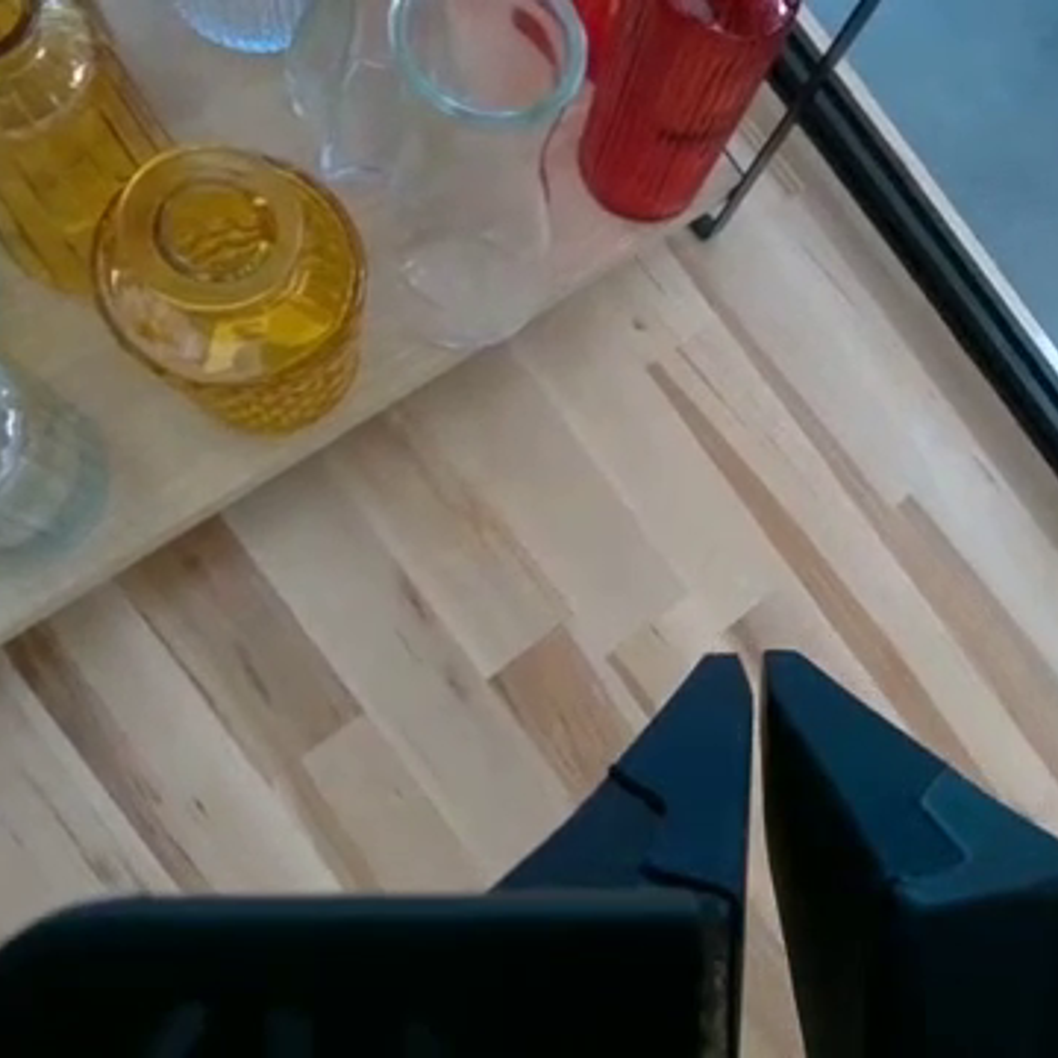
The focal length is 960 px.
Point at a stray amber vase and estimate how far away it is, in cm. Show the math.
Location: (227, 248)
Edge pixels: (168, 381), (314, 182)
Size in the image = √((314 − 168)² + (381 − 182)²) = 247 px
True size ≈ 6.9 cm
Distance = focal length × true size ÷ size in the image = 960 × 6.9 ÷ 247 = 26.8 cm
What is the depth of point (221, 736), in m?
0.36
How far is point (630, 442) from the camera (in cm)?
41.7
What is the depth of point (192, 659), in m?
0.36
